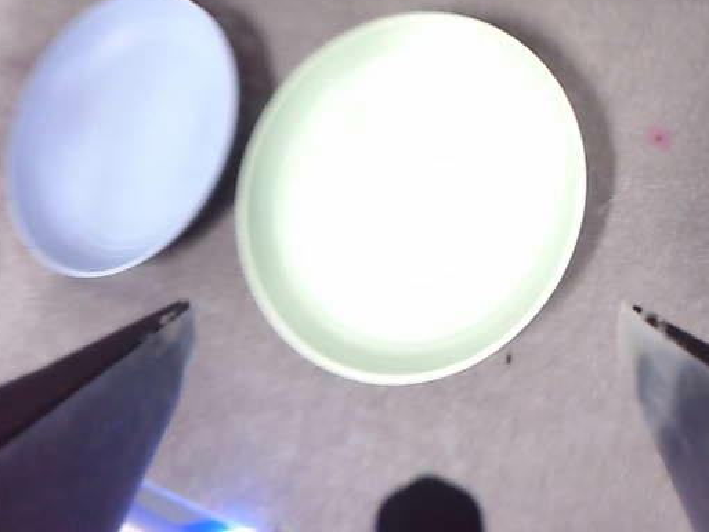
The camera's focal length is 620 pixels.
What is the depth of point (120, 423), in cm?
7.9
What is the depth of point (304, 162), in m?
0.385
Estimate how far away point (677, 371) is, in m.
0.087
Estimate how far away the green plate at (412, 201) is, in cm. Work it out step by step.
Physical size ≈ 20.0 cm
Edge pixels: (411, 14), (411, 382)
Size in pixels = 382 - 14 = 368 px
Depth = focal length · physical size / size in pixels = 620 · 20.0 / 368 = 33.7 cm
